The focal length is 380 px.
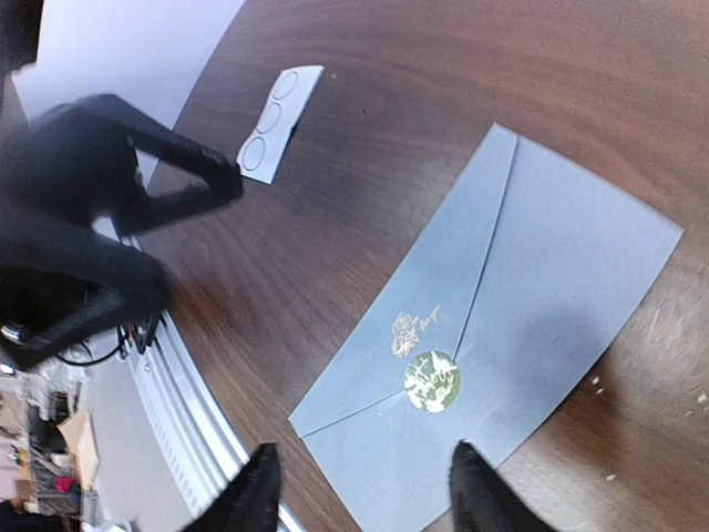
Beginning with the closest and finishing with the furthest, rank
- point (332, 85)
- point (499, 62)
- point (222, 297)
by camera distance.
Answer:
point (499, 62) → point (332, 85) → point (222, 297)

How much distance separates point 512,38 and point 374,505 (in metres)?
0.282

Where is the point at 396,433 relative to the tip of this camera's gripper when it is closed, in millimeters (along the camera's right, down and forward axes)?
(17, 33, 88)

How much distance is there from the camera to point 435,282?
7.34 inches

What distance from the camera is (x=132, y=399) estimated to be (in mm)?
419

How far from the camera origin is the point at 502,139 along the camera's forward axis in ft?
0.587

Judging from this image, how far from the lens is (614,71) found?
14.4 centimetres

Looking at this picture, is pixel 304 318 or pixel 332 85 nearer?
pixel 304 318

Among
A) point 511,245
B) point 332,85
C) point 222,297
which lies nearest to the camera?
point 511,245

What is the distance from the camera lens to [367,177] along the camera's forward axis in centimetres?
23.5

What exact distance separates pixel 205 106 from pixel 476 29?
0.383m

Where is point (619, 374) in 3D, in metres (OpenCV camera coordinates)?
(0.107, 0.045, 0.124)

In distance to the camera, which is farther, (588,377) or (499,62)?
(499,62)

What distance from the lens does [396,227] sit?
21.3 cm

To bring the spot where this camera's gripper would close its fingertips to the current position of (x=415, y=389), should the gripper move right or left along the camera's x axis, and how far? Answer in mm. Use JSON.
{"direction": "right", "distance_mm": 26}

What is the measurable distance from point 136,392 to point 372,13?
50.6cm

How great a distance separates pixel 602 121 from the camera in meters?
0.147

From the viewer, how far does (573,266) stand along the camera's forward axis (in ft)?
0.475

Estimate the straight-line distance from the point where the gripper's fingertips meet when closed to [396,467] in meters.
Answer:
0.099

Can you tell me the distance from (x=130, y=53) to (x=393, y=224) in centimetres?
55.7

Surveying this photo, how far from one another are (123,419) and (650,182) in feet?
2.023

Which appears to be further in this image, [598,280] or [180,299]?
[180,299]

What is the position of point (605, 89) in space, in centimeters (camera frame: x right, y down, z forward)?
(12.4, -8.8, 14.7)

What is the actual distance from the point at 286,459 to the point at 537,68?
0.945ft

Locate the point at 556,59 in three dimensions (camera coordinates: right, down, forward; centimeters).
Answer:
(10.8, -11.2, 16.6)

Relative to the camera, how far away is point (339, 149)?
257 mm

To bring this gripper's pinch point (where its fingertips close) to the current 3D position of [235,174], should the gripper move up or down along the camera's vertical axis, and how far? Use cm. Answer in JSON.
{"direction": "up", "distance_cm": 8.7}
